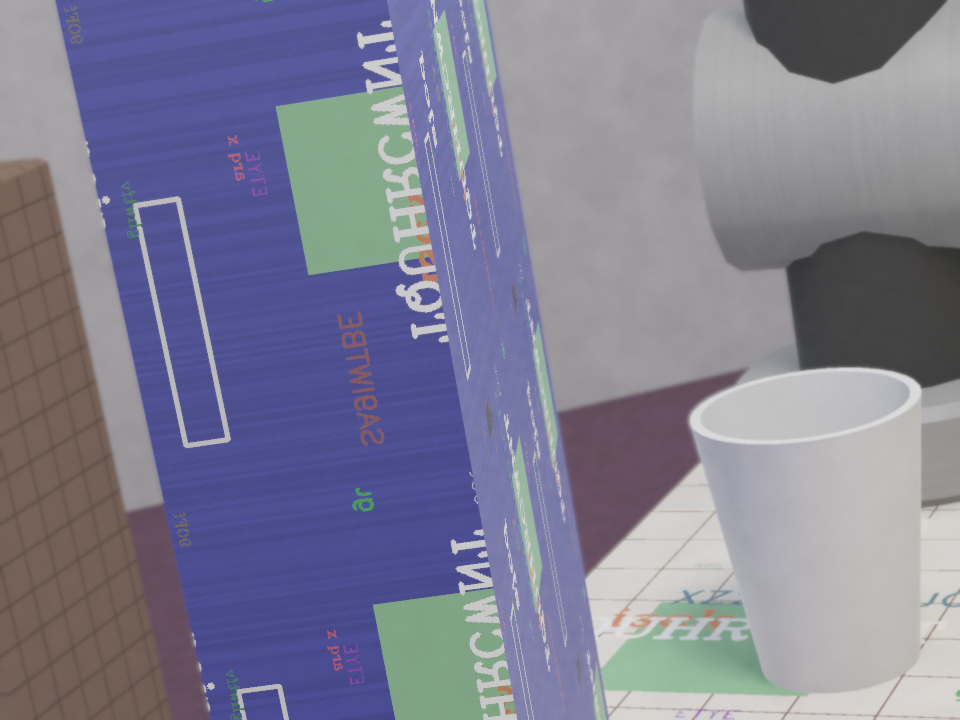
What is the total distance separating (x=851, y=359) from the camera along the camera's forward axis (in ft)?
2.829

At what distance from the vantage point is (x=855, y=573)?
2.302 feet

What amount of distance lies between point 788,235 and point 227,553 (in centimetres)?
43.0

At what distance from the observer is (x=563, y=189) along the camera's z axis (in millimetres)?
3373

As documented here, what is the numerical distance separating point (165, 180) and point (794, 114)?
427 millimetres

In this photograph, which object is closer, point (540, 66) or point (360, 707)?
point (360, 707)

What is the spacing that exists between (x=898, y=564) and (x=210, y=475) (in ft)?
1.005

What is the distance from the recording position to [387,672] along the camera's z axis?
0.462 m

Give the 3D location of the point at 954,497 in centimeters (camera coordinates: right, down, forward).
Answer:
(15.9, 4.6, 84.3)

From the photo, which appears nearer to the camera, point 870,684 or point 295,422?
point 295,422

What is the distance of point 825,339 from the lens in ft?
2.846

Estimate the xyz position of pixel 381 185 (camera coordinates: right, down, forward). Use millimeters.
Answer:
(-17, -30, 436)

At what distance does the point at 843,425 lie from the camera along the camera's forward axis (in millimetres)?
745

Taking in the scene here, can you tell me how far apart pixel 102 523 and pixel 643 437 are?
1.737m

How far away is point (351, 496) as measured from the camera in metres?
0.453

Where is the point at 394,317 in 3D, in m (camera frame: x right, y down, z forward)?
(-0.015, -0.007, 0.443)

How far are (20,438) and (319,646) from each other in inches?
42.73

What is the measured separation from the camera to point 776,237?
855mm

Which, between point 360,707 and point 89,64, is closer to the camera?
point 89,64

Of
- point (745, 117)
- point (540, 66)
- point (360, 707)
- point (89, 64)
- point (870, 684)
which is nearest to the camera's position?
point (89, 64)

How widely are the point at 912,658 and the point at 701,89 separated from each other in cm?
22.1

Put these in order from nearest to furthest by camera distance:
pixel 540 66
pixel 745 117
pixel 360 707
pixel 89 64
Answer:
pixel 89 64 < pixel 360 707 < pixel 745 117 < pixel 540 66

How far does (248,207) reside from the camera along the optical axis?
439mm
